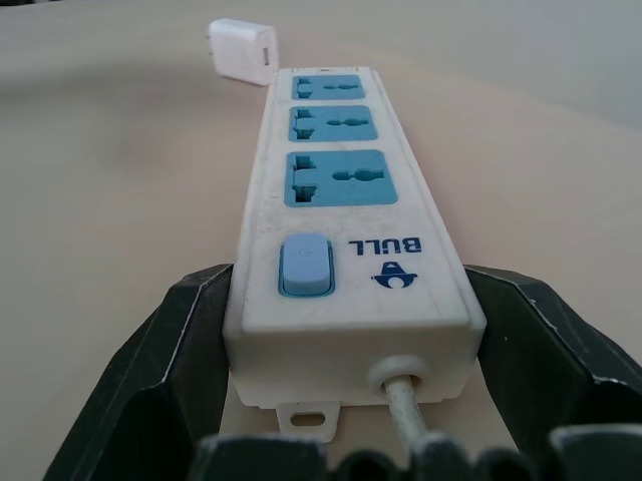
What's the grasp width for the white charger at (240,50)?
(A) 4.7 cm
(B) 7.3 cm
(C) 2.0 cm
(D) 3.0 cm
A
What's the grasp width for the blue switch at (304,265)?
1.1 cm.
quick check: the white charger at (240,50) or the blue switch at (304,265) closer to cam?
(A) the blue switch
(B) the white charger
A
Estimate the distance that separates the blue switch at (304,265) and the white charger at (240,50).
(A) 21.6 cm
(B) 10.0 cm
A
